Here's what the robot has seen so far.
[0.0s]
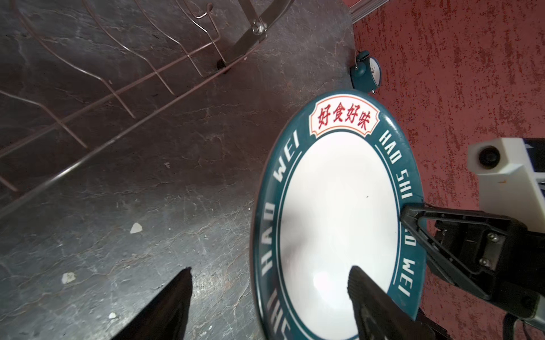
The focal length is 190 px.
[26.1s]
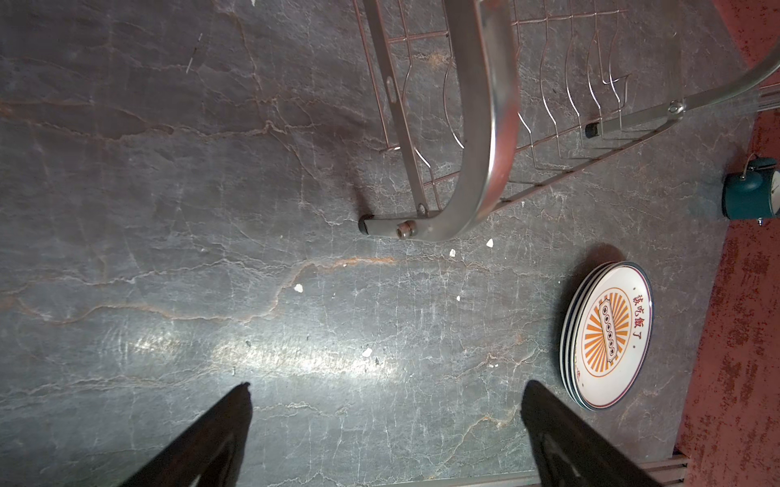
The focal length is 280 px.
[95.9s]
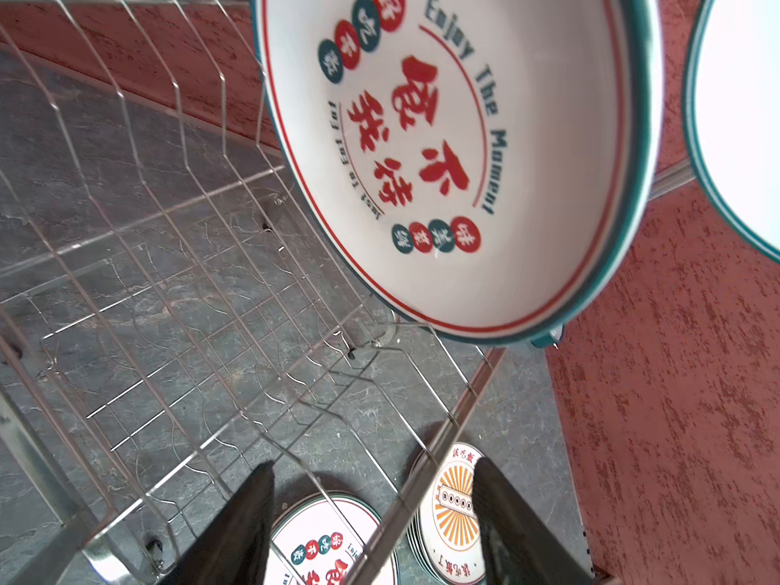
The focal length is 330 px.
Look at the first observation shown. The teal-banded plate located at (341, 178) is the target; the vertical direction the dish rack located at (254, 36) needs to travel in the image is down.
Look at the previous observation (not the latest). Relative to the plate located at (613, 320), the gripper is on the left.
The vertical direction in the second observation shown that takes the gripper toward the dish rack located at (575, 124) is up.
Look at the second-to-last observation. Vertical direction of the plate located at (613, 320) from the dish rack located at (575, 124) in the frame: down
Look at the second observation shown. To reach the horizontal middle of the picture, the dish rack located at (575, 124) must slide left.
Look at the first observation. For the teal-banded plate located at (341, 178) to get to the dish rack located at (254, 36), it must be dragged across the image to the left.
